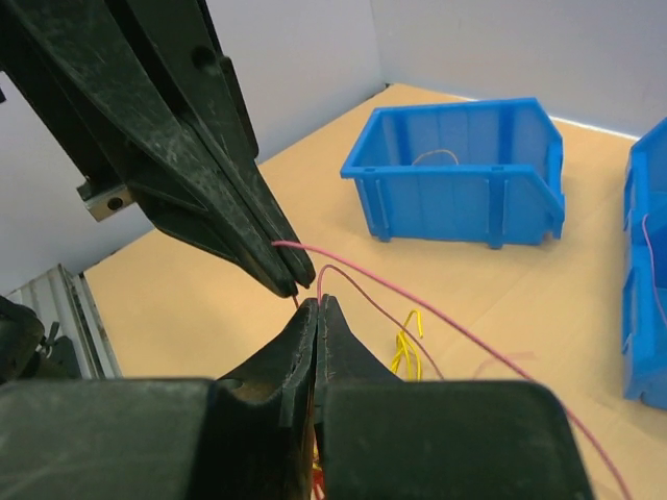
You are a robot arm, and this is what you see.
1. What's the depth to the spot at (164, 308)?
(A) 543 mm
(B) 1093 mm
(A)
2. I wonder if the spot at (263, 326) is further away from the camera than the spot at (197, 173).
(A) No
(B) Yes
(B)
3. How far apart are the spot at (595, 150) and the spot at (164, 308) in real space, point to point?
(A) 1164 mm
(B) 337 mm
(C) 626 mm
(C)
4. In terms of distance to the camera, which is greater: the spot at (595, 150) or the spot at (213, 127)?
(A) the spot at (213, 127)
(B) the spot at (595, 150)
(B)
